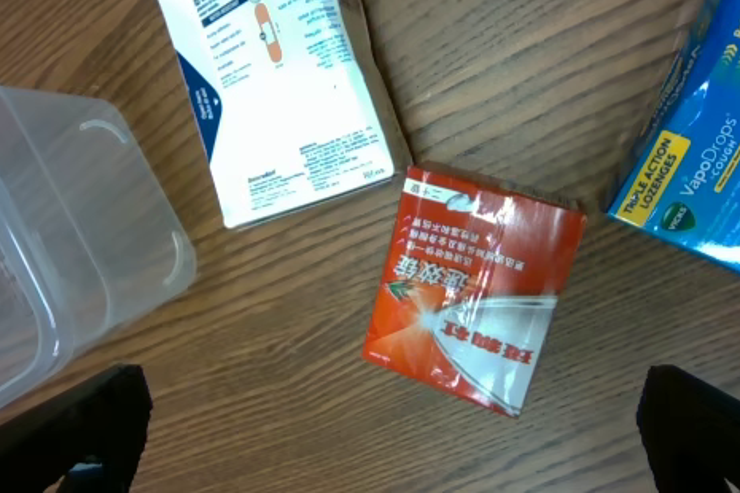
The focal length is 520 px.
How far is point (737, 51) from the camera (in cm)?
16.8
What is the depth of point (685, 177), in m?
0.176
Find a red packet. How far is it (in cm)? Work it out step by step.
Position in the image: (484, 240)
Edges: (434, 385), (500, 188)
Apparent size = √((500 - 434)² + (385 - 188)²) = 208 px
Physical size ≈ 8.5 cm
Depth = focal length × physical size / apparent size = 520 × 8.5 / 208 = 21.2 cm
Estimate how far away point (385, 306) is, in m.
0.217
